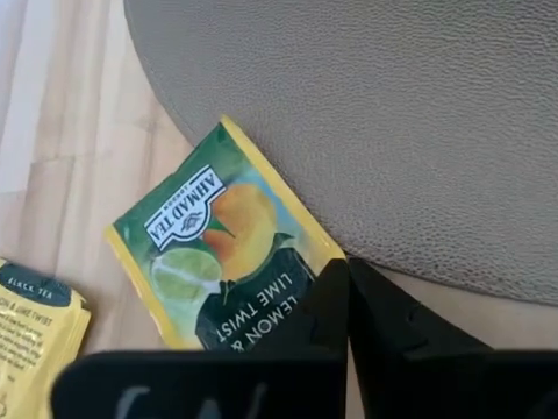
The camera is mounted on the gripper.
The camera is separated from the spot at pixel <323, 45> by 13.0cm.
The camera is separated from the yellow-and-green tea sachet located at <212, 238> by 12.1cm.
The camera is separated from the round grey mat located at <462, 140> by 10.4cm.
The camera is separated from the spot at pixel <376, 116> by 11.6cm.
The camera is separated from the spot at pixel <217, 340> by 11.3cm.
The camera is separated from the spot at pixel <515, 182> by 9.6cm.
